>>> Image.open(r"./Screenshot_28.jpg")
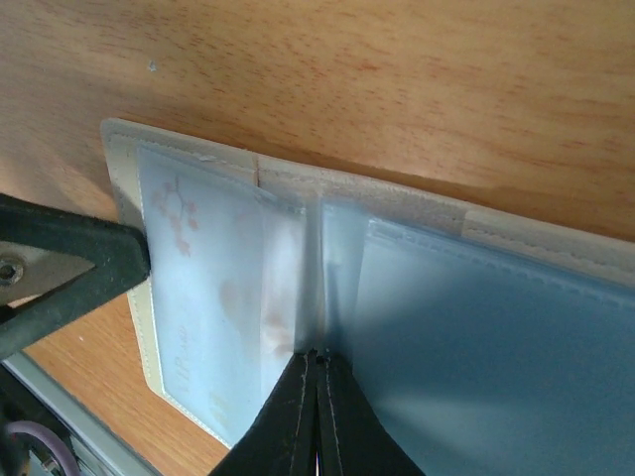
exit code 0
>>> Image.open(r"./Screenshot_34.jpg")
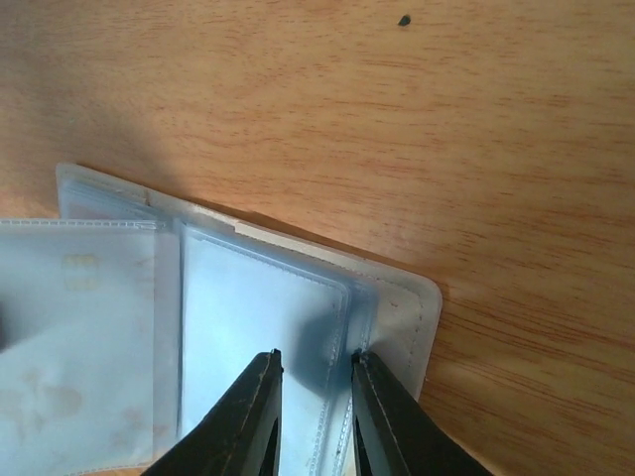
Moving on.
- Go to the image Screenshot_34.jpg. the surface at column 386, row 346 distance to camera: 9.0cm
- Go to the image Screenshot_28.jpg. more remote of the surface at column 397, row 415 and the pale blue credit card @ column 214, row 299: the pale blue credit card @ column 214, row 299
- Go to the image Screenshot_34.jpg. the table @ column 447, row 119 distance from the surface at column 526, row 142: 1.5cm
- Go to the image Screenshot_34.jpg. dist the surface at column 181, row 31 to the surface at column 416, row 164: 8.0cm
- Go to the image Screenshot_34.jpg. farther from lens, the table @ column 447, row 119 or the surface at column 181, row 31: the surface at column 181, row 31
